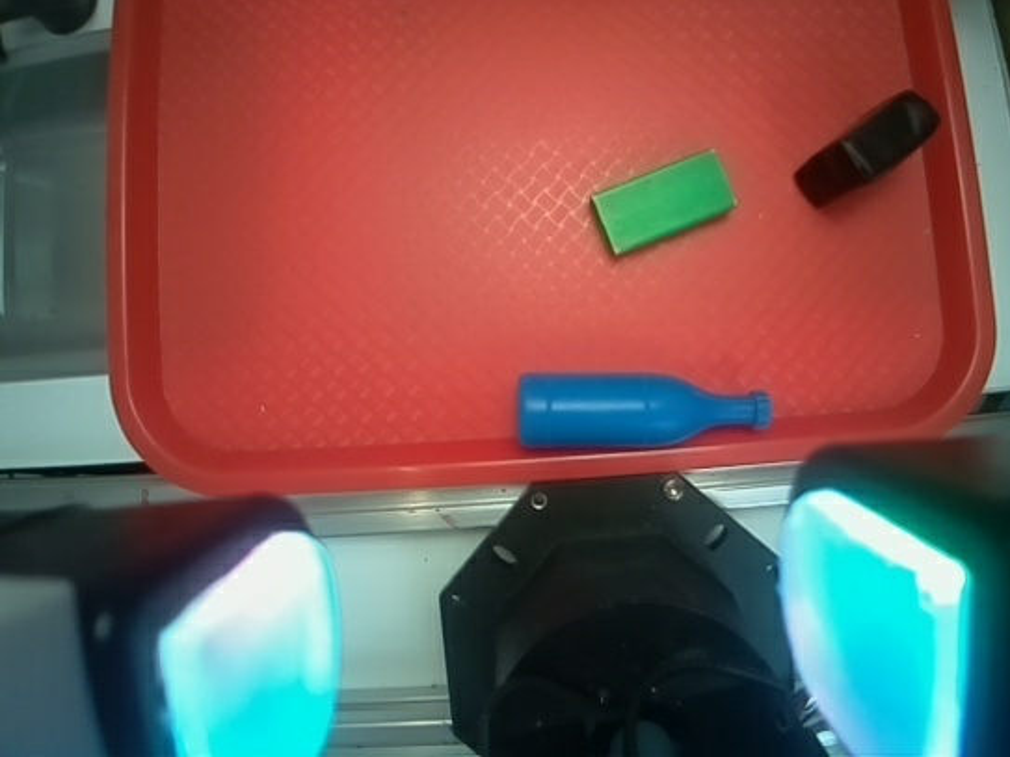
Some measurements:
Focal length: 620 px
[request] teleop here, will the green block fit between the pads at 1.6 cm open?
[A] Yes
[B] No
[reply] B
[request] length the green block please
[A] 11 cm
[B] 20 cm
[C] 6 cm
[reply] C
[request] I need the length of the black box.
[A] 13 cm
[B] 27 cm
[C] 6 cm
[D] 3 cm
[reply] C
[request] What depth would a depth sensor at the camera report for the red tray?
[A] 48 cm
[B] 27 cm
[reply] B
